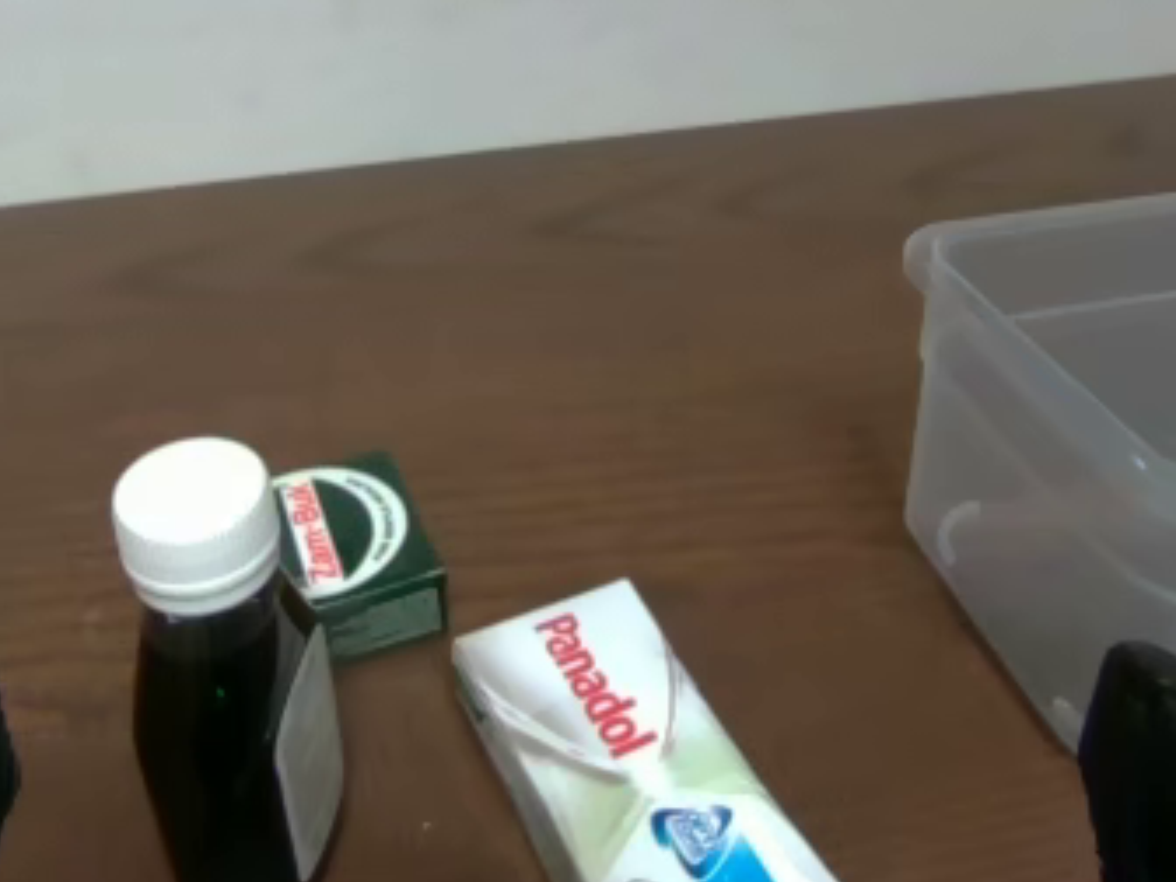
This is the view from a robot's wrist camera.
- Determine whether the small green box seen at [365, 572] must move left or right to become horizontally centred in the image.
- Right.
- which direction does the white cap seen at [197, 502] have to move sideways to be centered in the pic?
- Right.
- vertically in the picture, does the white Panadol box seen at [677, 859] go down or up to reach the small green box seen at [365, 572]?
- Up.
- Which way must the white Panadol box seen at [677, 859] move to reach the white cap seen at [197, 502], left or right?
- Left.
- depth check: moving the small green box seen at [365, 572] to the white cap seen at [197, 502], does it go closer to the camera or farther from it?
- Closer.
